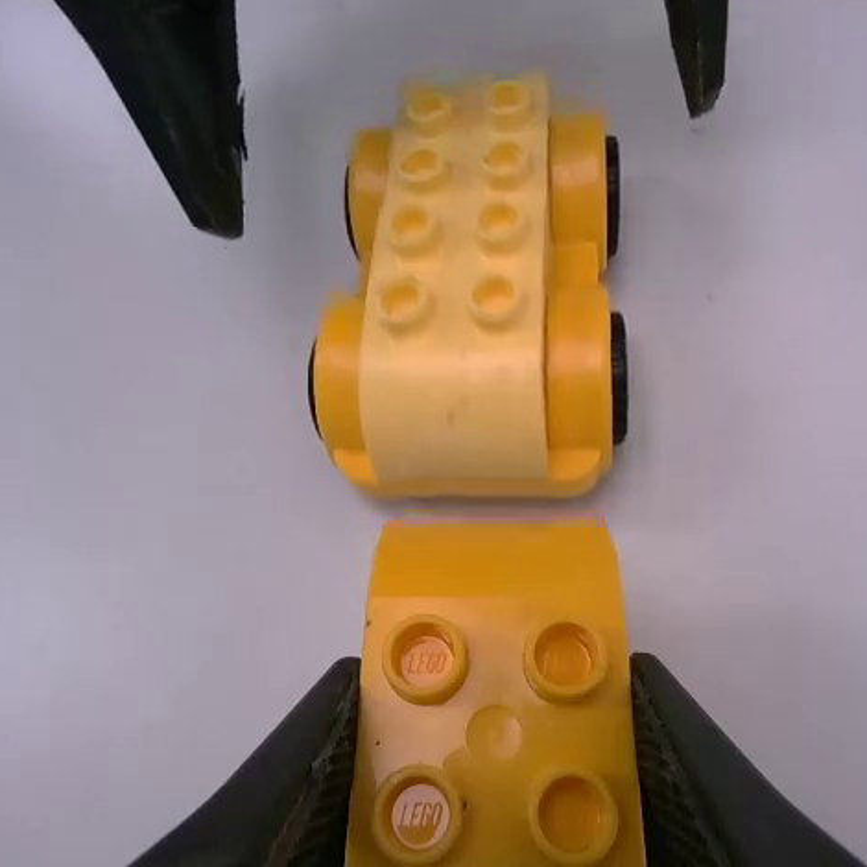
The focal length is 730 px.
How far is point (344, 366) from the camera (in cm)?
12.8
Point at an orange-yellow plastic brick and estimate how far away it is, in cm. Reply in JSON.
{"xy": [495, 733], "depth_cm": 8.1}
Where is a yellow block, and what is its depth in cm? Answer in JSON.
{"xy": [452, 327], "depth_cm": 12.4}
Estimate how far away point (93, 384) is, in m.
0.18
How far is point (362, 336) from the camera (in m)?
0.12
